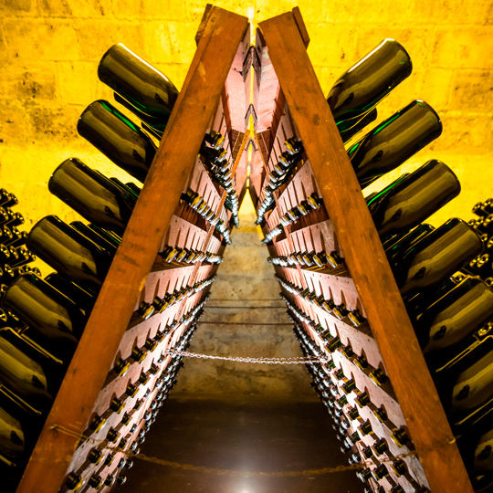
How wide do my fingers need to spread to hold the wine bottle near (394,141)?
0.085 m
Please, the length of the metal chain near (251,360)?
0.522 m
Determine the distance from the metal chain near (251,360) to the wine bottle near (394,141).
0.861 m
